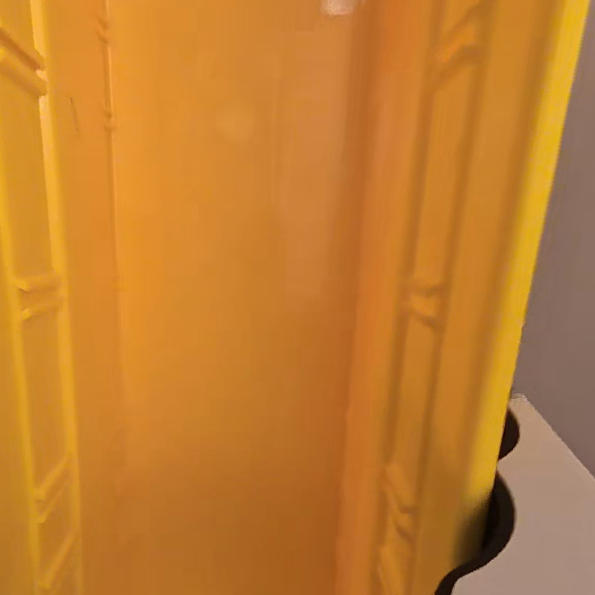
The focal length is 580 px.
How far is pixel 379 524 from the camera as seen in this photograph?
150 millimetres

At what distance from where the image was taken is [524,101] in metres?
0.100

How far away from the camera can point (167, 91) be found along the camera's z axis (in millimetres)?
181

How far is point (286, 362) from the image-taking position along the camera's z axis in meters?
0.194

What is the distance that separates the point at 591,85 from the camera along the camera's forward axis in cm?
29.8
